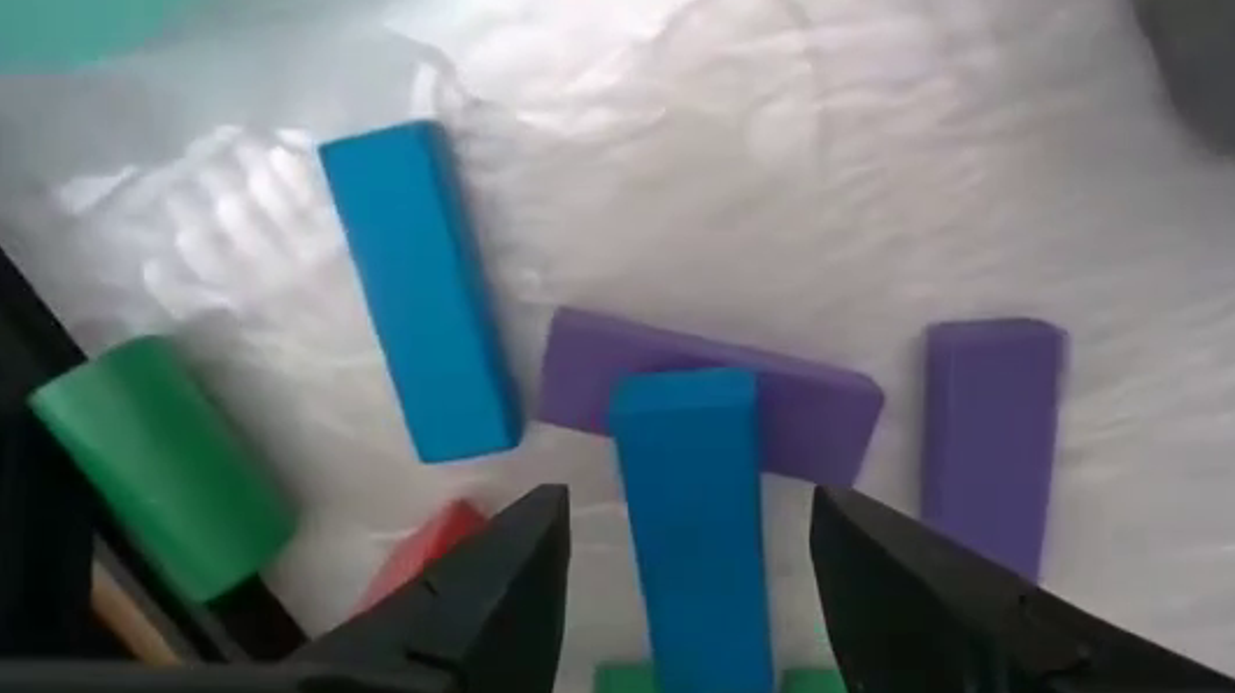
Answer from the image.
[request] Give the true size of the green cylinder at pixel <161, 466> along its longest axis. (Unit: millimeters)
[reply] around 62 mm
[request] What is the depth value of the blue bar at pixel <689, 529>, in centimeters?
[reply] The blue bar at pixel <689, 529> sits about 16.5 cm away.
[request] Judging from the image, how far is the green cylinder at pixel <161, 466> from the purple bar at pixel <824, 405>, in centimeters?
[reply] I'd say 15.3 cm.
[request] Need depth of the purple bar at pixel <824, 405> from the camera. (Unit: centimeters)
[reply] Maybe 16.9 cm.
